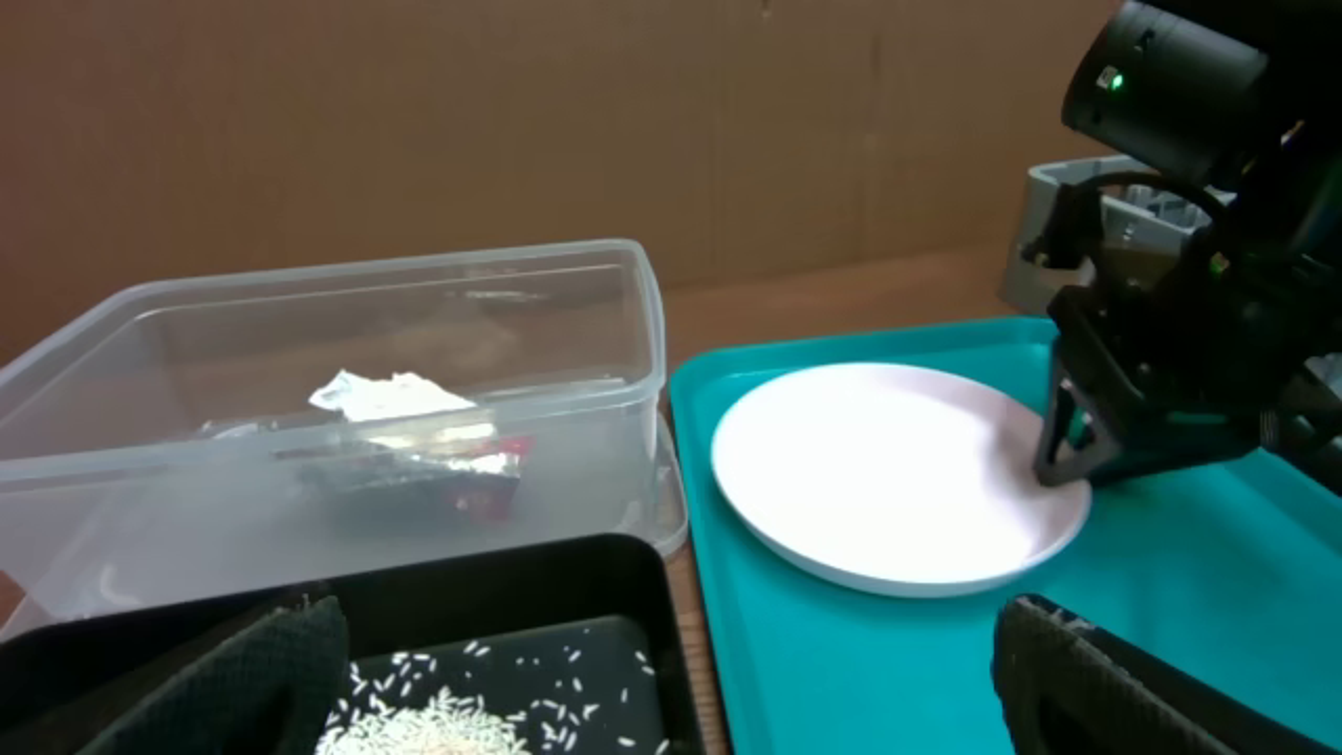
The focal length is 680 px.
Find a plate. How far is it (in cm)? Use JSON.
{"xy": [873, 454], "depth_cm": 38.5}
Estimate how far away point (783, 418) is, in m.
0.41
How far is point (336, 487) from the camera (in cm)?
28.4
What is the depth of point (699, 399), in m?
0.46
